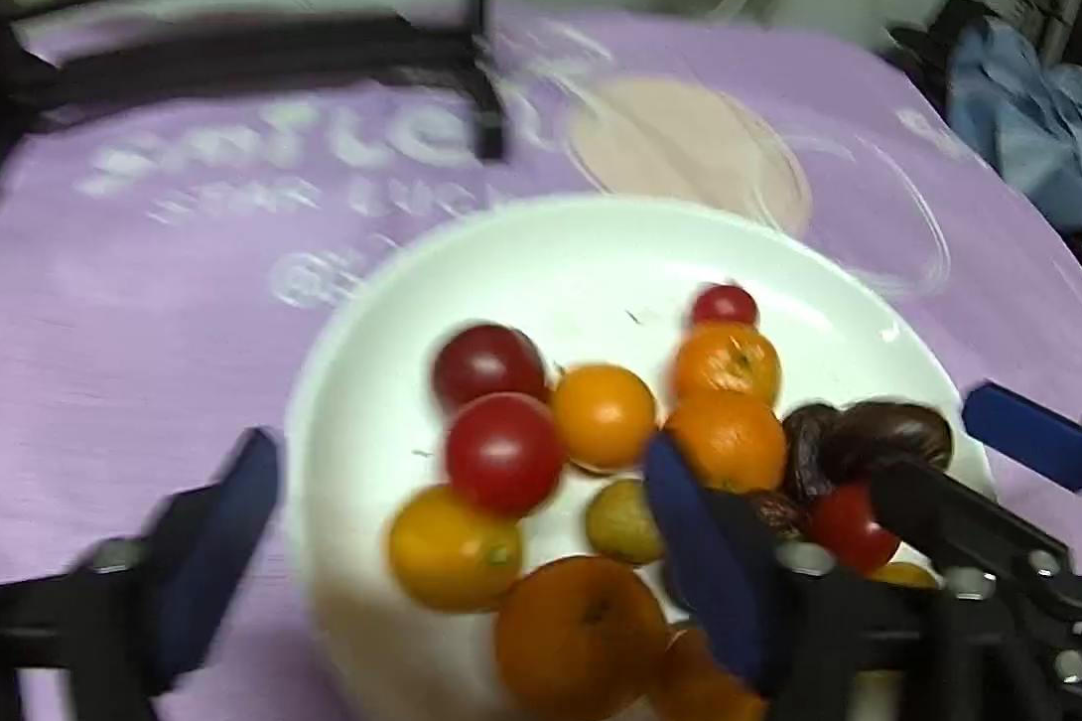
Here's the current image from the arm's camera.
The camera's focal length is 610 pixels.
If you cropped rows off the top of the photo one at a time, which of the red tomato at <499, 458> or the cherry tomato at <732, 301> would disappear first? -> the cherry tomato
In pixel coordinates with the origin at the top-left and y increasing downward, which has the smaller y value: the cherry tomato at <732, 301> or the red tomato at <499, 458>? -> the cherry tomato
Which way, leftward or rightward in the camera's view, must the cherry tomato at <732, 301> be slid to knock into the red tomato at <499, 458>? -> leftward
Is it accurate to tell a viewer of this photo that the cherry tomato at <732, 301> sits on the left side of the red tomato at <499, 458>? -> no
